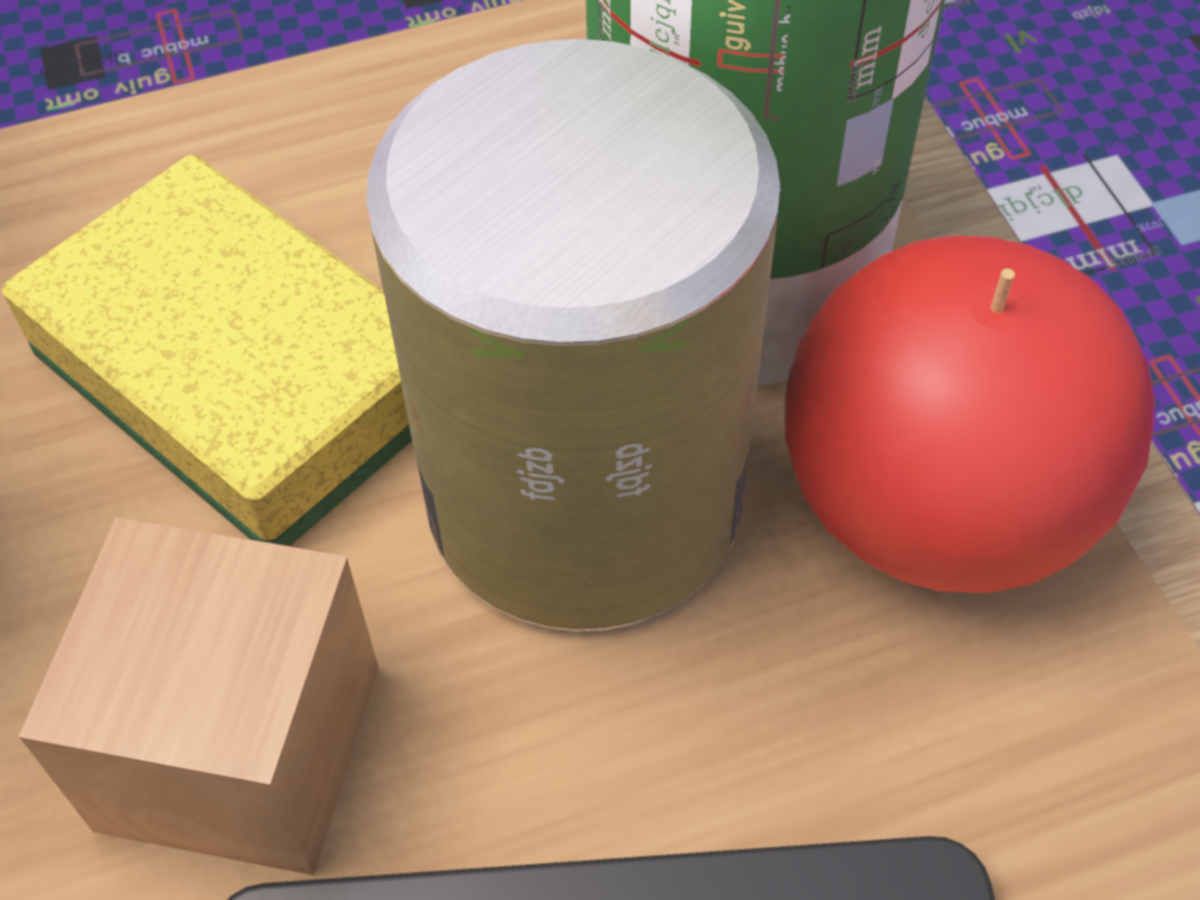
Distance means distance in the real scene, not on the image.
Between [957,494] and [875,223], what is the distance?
79 mm

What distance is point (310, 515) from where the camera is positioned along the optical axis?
0.357 m

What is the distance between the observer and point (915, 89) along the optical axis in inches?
12.79

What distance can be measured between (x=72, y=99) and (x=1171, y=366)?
0.976 m

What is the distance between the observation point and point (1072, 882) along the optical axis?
311 mm

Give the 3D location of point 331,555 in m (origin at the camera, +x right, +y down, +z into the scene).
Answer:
(-0.052, 0.021, 0.301)

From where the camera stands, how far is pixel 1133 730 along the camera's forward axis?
0.329 m

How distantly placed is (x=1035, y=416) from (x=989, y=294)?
2.7 cm

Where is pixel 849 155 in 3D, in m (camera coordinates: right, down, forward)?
(0.052, -0.062, 0.323)

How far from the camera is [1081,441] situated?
299 millimetres

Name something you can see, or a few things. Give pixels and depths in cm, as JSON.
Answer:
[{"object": "can", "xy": [578, 322], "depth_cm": 25.5}]

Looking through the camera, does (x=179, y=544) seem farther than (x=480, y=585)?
No

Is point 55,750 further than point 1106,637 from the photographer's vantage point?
No

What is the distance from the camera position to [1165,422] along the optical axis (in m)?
1.178

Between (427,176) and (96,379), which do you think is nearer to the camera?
(427,176)

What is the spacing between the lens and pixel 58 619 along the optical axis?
348 millimetres

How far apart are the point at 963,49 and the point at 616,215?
124.2cm

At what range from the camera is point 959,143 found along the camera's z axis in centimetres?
135.0
